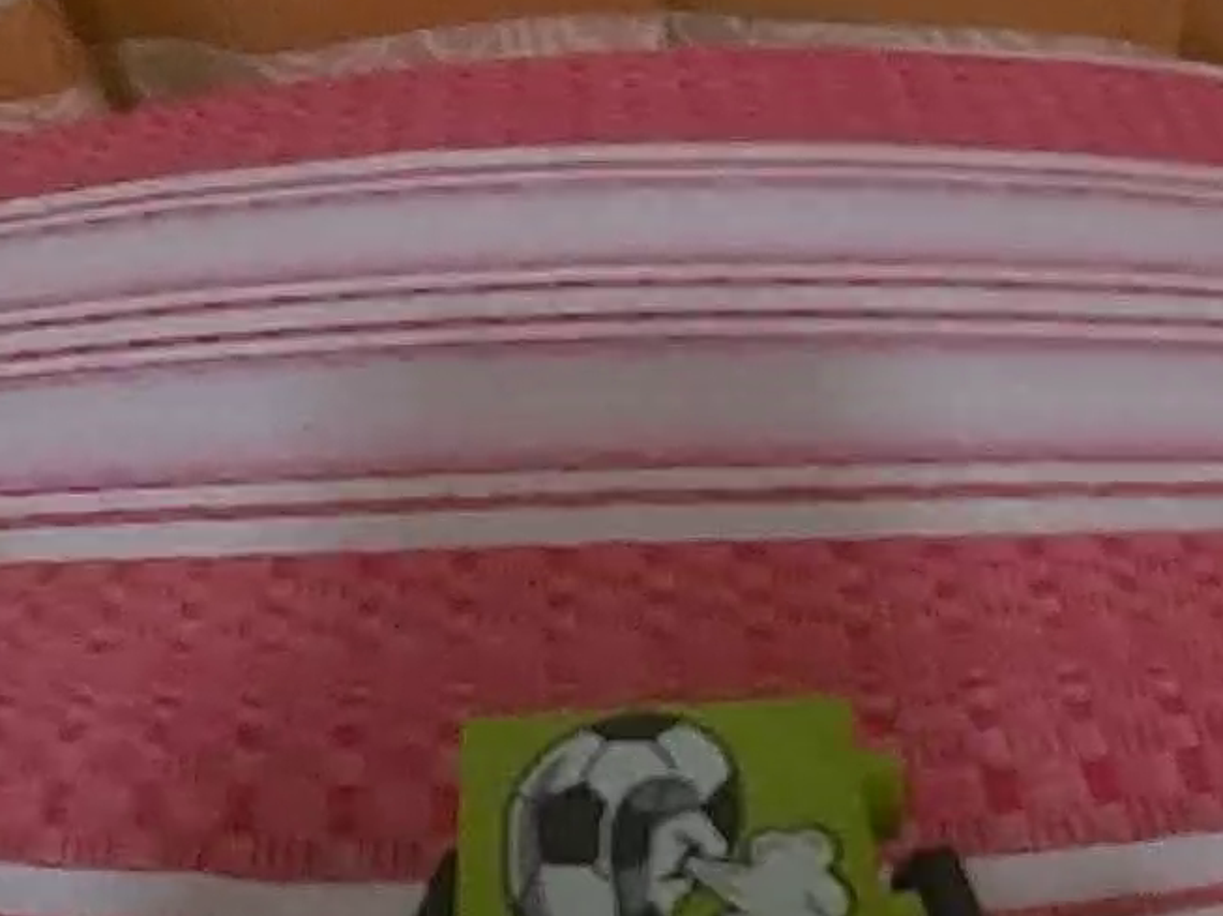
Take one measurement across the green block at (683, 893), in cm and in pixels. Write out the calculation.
Physical size ≈ 3.8 cm
Opposite edges: (458, 909), (880, 880)
Size in the image = √((880 − 458)² + (909 − 880)²) = 423 px
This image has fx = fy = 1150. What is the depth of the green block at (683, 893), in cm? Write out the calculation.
Distance from the camera = focal length × physical size ÷ size in the image = 1150 × 3.8 ÷ 423 = 10.3 cm
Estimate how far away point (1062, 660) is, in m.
0.154
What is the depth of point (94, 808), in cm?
13.5
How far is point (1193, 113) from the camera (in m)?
0.270
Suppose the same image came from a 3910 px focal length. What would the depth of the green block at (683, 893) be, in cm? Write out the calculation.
Distance from the camera = focal length × physical size ÷ size in the image = 3910 × 3.8 ÷ 423 = 35.1 cm
